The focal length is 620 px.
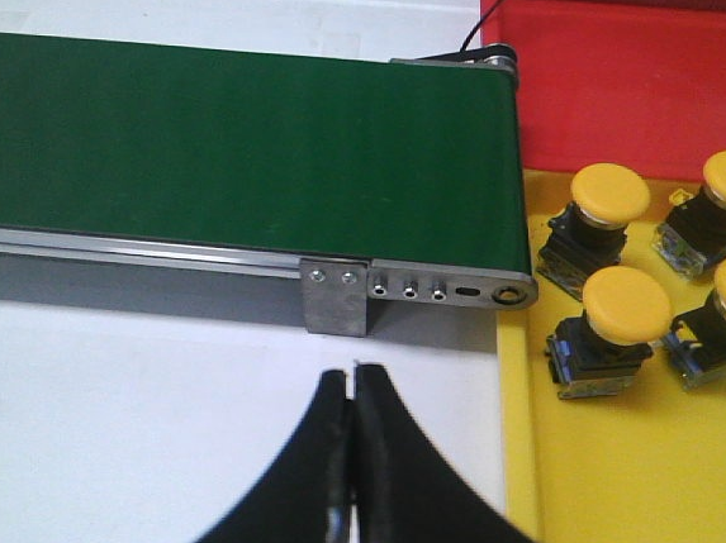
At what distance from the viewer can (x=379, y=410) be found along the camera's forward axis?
0.311 ft

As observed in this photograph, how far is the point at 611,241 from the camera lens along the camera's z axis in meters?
0.330

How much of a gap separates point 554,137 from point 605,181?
0.460 ft

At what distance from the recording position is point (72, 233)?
302 millimetres

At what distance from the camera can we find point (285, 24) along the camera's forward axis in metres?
0.524

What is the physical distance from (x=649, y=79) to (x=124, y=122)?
15.24 inches

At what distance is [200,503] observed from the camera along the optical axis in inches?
11.91

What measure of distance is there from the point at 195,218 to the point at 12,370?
13.7 cm

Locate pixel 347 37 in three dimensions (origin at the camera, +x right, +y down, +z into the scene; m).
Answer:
(-0.013, -0.197, 0.517)

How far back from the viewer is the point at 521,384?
0.315 metres

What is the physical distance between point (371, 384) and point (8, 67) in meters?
0.367

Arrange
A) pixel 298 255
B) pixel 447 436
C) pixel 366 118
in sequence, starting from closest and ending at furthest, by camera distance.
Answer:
1. pixel 298 255
2. pixel 447 436
3. pixel 366 118

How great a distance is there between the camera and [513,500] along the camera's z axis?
0.932 feet

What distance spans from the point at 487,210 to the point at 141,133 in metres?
0.192

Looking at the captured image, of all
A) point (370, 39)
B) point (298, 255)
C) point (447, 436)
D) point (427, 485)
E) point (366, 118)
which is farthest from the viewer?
point (370, 39)

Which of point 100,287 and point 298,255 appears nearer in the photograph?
point 298,255

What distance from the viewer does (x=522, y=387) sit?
1.030ft

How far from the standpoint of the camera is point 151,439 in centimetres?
31.9

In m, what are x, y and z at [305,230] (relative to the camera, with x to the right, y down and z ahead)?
(-0.028, -0.020, 0.305)

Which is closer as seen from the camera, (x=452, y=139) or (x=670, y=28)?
(x=452, y=139)

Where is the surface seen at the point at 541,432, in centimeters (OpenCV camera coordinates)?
(9.0, 8.1, 32.4)

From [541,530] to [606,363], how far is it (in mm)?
81
